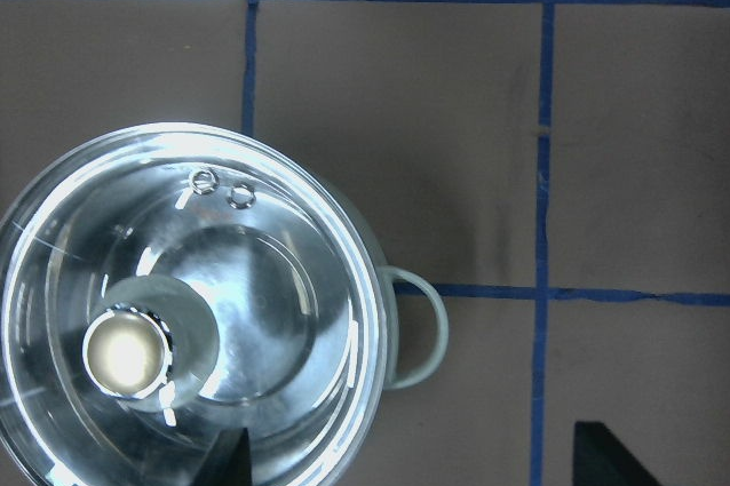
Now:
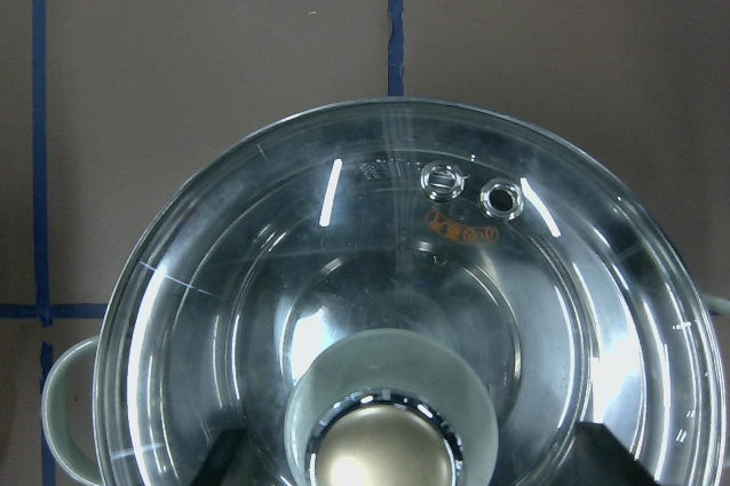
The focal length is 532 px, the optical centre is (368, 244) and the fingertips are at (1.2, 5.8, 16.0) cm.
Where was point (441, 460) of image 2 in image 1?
[161, 352]
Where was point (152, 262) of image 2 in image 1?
[22, 224]
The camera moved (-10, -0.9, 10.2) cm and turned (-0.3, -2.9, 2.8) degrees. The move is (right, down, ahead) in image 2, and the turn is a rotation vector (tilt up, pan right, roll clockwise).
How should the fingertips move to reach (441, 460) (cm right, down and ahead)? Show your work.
In image 1: (161, 352)
Lens distortion: small
Without the rotation = (161, 352) rotated by (0.3, 2.9, -2.8) degrees = (197, 356)
Parallax in x = 197 - 441 = -244 px
Pixels from centre = 197 - 368 = -171 px
Depth = (focal length * move right - pixels from centre * move ahead) / parallax = (532 * (-10) - (-171) * 10.2) / (-244) = (-5320 - (-1744.2)) / (-244) = -3575.8 / (-244) = 14.7 cm
Right of the camera = (x - centre x) * depth / focal length = (441 - 368) * 14.7 / 532 = 2.0 cm
Down from the camera = (y - centre y) * depth / focal length = (460 - 244) * 14.7 / 532 = 6.0 cm
From the fingertips = (right, down, depth) - fingertips = (2.0, 6.0, 14.7) - (1.2, 5.8, 16.0) = (0.8, 0.2, -1.3) cm
Between the fingers? yes
